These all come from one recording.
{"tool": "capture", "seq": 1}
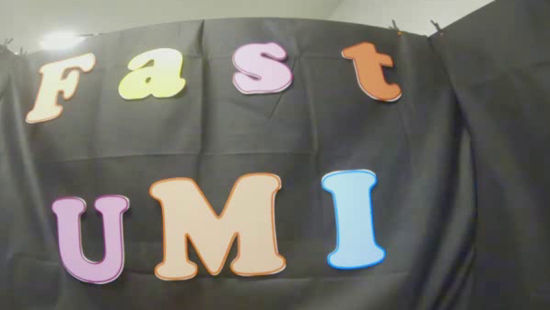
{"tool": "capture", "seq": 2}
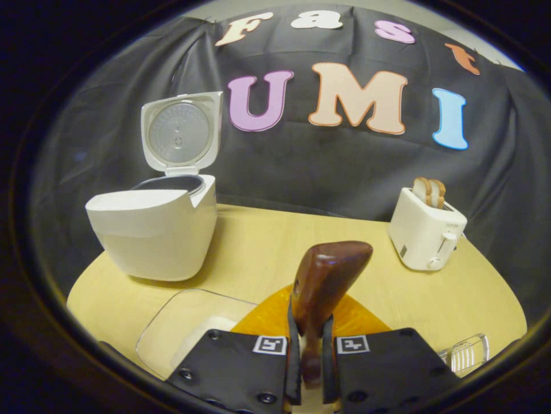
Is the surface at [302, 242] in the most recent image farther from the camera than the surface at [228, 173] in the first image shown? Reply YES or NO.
NO
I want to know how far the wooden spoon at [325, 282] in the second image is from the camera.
0.069 m
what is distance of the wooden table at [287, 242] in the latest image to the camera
0.454 m
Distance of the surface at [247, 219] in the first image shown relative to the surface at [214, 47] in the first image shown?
0.730 m
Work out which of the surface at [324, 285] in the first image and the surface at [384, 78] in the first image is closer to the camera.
the surface at [324, 285] in the first image
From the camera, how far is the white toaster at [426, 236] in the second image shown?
0.284 m
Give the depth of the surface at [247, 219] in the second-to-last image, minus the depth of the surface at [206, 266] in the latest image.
0.423 m
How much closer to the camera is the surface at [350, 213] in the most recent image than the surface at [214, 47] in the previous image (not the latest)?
0.383 m
